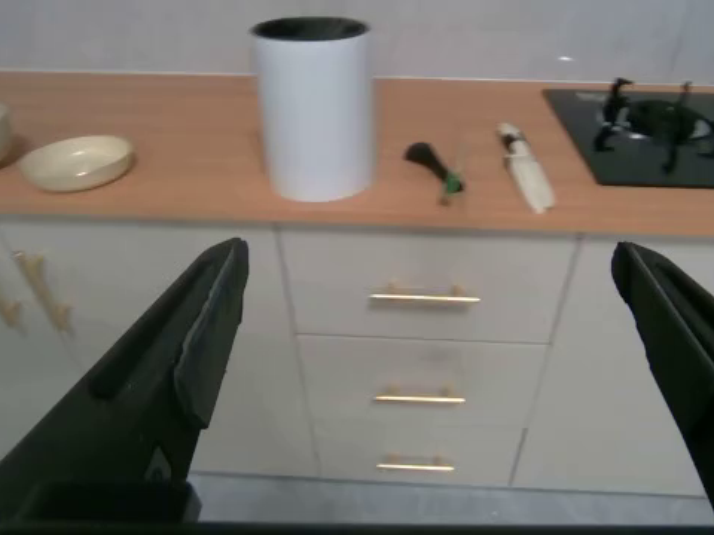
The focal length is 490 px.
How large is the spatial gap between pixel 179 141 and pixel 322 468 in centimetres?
63.6

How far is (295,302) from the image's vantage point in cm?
68.1

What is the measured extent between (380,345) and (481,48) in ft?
2.043

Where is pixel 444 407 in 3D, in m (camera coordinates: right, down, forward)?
(0.143, 0.228, 0.786)

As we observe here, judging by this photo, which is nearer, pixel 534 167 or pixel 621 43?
pixel 534 167

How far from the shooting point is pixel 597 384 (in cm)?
72.0

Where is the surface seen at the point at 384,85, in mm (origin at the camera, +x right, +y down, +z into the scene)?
(57, -356, 952)

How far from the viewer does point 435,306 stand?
2.154 ft

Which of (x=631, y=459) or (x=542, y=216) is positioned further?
(x=631, y=459)

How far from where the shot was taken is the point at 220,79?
101.7 cm

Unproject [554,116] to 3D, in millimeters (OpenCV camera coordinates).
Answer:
(331, -253, 791)

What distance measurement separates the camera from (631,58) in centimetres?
91.0

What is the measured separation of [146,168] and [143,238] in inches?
3.73

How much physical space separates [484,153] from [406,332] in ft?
0.906

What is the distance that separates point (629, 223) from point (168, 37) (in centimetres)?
94.1

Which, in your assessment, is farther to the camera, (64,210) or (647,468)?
(647,468)

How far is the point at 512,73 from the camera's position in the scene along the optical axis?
95.6 centimetres

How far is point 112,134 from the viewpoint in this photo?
768 mm

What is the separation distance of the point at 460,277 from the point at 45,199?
509 millimetres

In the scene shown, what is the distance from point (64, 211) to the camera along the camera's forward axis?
60.8cm

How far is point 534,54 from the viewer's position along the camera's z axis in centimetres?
92.8
